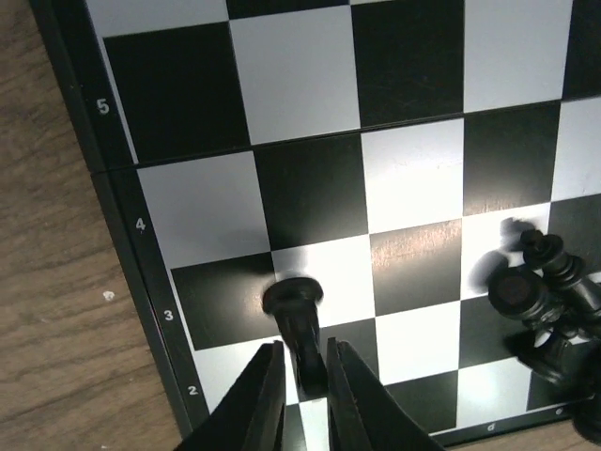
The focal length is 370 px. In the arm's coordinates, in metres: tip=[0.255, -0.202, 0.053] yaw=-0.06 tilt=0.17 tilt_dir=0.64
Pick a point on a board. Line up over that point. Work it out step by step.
Board: pixel (368, 147)
Going straight down, the gripper lands at: (306, 362)
Error right in the picture: about 0.023 m
Error up in the picture: about 0.051 m
Picture right, in the arm's axes = (cos(yaw), sin(yaw)) = (cos(-0.06), sin(-0.06)) = (0.998, -0.060)
Picture up, in the arm's axes = (-sin(yaw), cos(yaw)) = (0.060, 0.998)
Move = error right * picture right + error up * picture up = 0.023 * (0.998, -0.060) + 0.051 * (0.060, 0.998) = (0.026, 0.050) m
Target = tip + move = (0.255, -0.202) + (0.026, 0.050) = (0.281, -0.152) m
Length of the move = sqrt(0.026^2 + 0.050^2) = 0.056 m
Lined up already (within 0.02 m)? 0.056 >= 0.02, so no
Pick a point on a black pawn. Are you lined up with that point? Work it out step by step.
Black pawn: pixel (291, 300)
Going straight down, the gripper lands at: (306, 362)
Error right in the picture: about -0.002 m
Error up in the picture: about 0.008 m
Picture right, in the arm's axes = (cos(yaw), sin(yaw)) = (cos(-0.06), sin(-0.06)) = (0.998, -0.060)
Picture up, in the arm's axes = (-sin(yaw), cos(yaw)) = (0.060, 0.998)
Move = error right * picture right + error up * picture up = -0.002 * (0.998, -0.060) + 0.008 * (0.060, 0.998) = (-0.002, 0.008) m
Target = tip + move = (0.255, -0.202) + (-0.002, 0.008) = (0.253, -0.194) m
Length of the move = sqrt((-0.002)^2 + 0.008^2) = 0.008 m
Lined up (within 0.02 m)? 0.008 < 0.02, so yes
